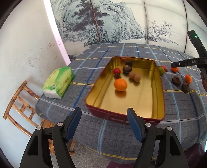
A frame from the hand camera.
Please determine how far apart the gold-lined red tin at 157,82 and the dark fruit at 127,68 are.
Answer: about 12.2cm
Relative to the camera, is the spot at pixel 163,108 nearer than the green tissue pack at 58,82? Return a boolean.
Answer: true
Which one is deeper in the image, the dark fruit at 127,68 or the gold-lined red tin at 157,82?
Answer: the dark fruit
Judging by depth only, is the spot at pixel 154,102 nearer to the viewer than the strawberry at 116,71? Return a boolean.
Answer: true
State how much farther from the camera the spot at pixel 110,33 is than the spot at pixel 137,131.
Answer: about 59.3cm
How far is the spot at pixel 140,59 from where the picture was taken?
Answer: about 27.1cm
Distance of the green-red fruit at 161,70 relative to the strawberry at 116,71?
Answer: about 17.6cm
